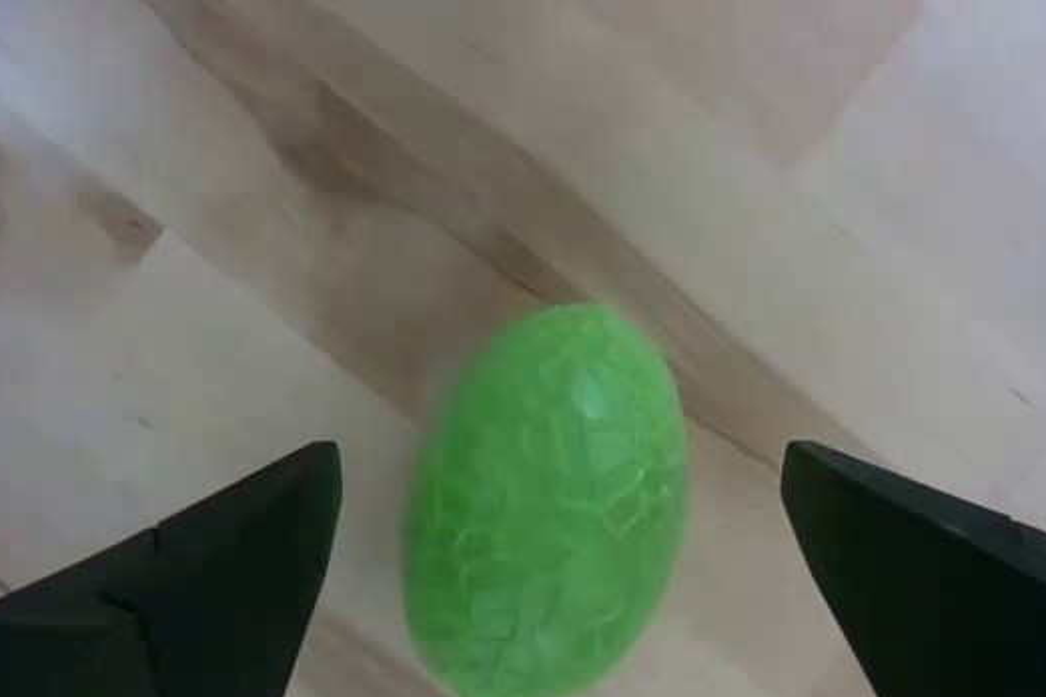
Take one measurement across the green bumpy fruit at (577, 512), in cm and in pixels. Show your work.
Real size ≈ 4.7 cm
Opposite edges: (409, 512), (686, 512)
Size in the image = 686 - 409 = 277 px
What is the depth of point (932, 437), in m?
0.141
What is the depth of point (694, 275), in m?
0.138
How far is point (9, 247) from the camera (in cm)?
13.7
